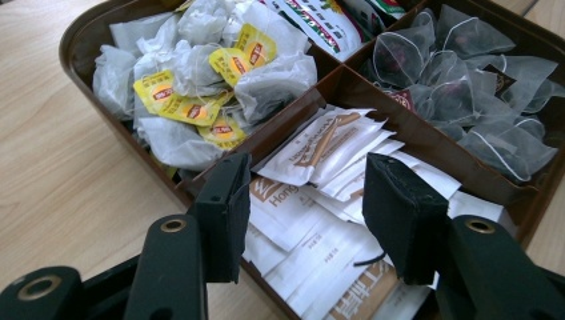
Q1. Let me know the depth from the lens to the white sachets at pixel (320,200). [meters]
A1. Maybe 0.161 meters.

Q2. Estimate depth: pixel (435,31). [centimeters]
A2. 22.3 centimeters, roughly.

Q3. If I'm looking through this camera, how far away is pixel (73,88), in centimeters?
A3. Looks like 21.9 centimeters.

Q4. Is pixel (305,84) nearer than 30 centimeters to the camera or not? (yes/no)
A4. yes

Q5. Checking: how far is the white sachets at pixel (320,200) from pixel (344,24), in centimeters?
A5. Estimated: 13.9 centimeters.

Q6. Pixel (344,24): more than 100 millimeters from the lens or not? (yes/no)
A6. yes

